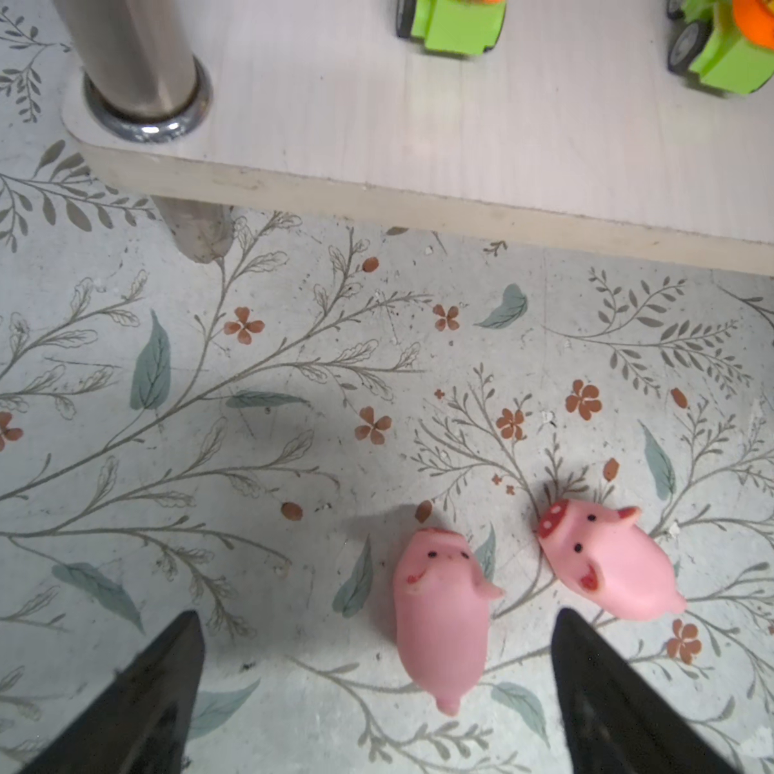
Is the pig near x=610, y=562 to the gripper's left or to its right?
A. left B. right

B. right

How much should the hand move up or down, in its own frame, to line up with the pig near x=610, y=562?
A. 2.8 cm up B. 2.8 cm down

B. 2.8 cm down

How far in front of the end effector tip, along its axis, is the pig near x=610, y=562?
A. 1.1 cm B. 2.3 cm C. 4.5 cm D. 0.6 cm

C. 4.5 cm

